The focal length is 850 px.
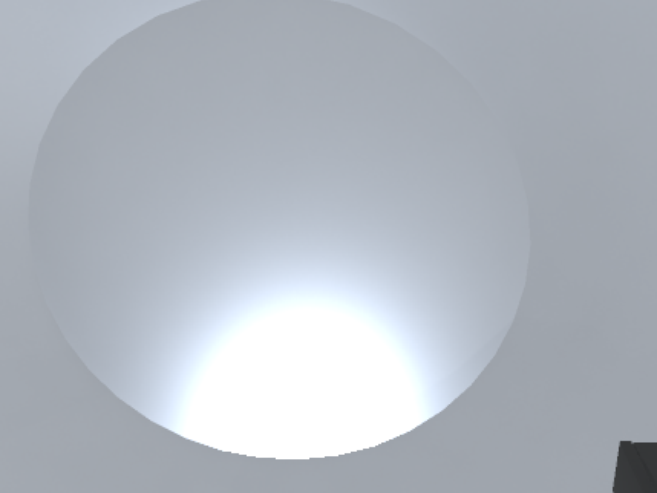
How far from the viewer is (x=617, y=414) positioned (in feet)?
0.52

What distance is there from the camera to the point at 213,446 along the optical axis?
7.19 inches

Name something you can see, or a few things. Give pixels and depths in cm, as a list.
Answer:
- plate (273,247): 16.4 cm

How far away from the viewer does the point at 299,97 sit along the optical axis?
0.15 metres

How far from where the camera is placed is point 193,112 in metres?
0.15

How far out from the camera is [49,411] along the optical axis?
0.17m

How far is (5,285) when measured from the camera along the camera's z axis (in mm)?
167

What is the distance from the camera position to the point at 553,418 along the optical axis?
6.56 inches

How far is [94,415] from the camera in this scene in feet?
0.58
